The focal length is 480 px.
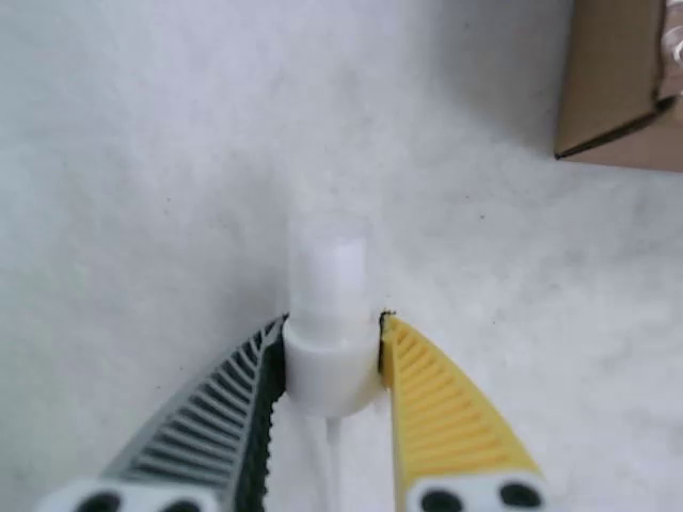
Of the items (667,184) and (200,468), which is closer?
(200,468)

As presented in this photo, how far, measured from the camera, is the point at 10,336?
0.159 meters

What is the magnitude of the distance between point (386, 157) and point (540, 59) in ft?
0.176

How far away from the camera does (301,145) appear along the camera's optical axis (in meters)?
0.153

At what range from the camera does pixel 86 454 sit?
0.157 metres

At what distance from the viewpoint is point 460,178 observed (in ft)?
0.487

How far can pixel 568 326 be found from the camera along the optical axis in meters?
0.146

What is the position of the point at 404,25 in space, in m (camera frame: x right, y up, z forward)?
(0.019, 0.071, 0.147)

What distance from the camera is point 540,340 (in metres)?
0.146

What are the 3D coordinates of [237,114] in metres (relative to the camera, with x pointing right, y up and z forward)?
(-0.034, 0.047, 0.155)

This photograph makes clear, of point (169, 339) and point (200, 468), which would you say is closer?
point (200, 468)

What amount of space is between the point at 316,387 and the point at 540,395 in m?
0.069

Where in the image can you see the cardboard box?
(625,92)

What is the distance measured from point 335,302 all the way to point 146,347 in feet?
0.253

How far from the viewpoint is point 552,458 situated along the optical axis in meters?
0.143

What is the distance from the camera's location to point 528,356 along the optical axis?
146 millimetres

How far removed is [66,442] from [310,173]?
118mm

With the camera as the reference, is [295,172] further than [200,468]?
Yes
